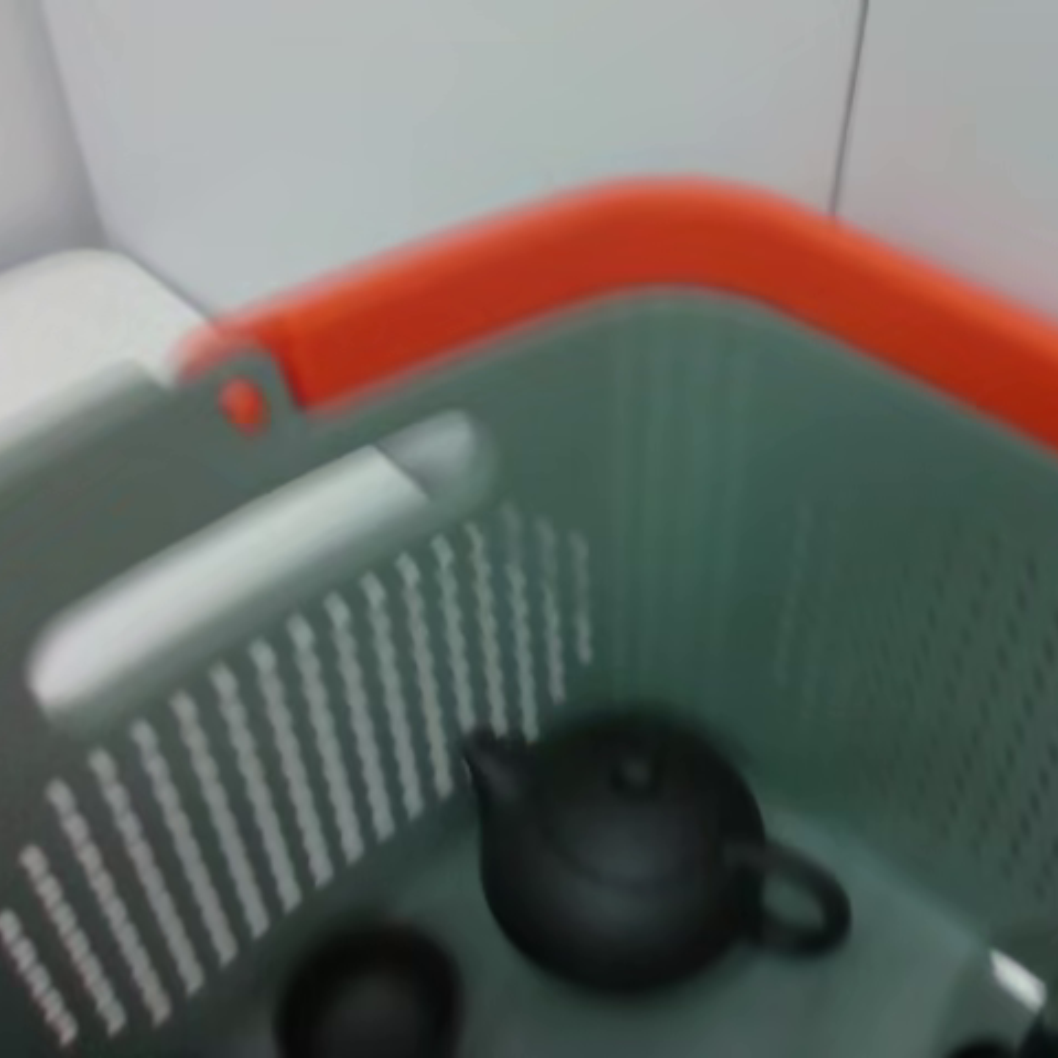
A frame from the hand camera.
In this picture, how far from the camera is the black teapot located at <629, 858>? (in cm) ~35.1 cm
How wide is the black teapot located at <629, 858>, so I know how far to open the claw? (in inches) ~3.1 in
